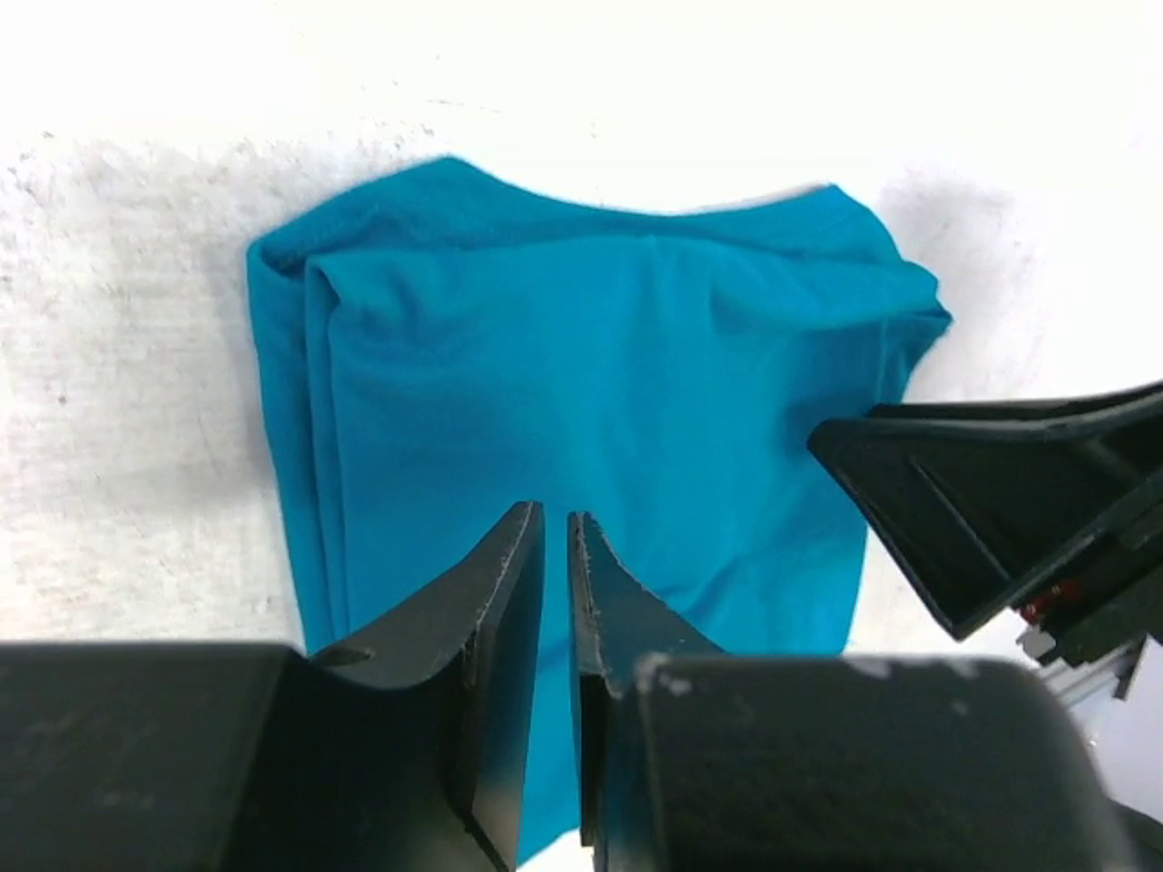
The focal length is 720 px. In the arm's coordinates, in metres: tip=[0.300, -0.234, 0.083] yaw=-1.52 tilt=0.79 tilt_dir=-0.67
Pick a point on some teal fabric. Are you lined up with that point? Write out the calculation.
Teal fabric: pixel (478, 344)
Spot straight below the gripper: (456, 459)
Offset right in the image ~ 0.006 m
Offset up in the image ~ 0.031 m
Image right, in the arm's axes = (cos(yaw), sin(yaw)) = (cos(-1.52), sin(-1.52)) = (0.051, -0.999)
Image up, in the arm's axes = (-sin(yaw), cos(yaw)) = (0.999, 0.051)
Move = offset right * image right + offset up * image up = 0.006 * (0.051, -0.999) + 0.031 * (0.999, 0.051) = (0.031, -0.004) m
Target = tip + move = (0.300, -0.234) + (0.031, -0.004) = (0.331, -0.238) m
Length of the move = sqrt(0.031**2 + (-0.004)**2) = 0.031 m
Lined up (within 0.02 m)? 0.031 >= 0.02, so no
